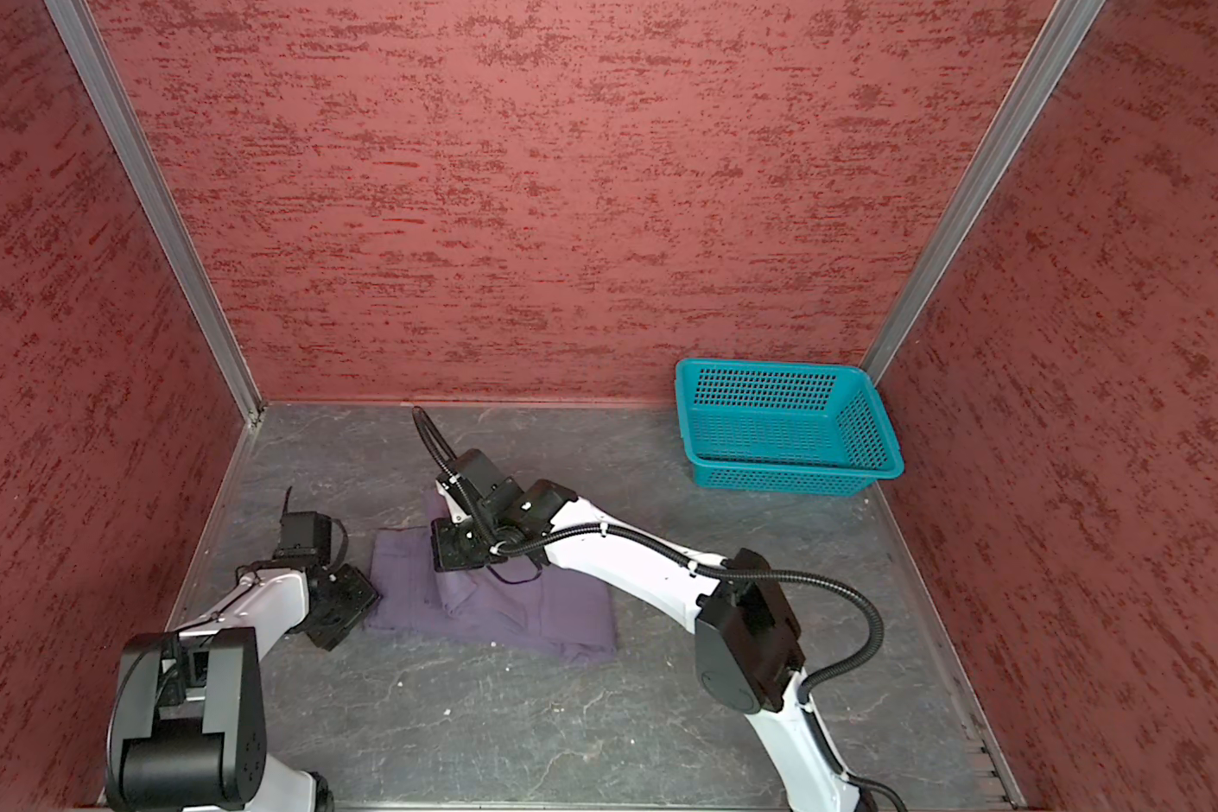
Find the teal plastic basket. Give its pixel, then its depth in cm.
(745, 425), 120.9 cm
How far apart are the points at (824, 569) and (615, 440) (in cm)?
42.0
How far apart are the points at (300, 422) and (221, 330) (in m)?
0.214
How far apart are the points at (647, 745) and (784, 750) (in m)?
0.266
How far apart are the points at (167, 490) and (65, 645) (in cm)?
28.3
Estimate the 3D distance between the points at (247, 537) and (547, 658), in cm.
53.8
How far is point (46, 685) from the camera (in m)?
0.731
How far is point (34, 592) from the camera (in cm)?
72.1
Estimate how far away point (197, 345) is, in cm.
108.3
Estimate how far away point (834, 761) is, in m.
0.628
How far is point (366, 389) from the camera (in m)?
1.251
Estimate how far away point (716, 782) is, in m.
0.811
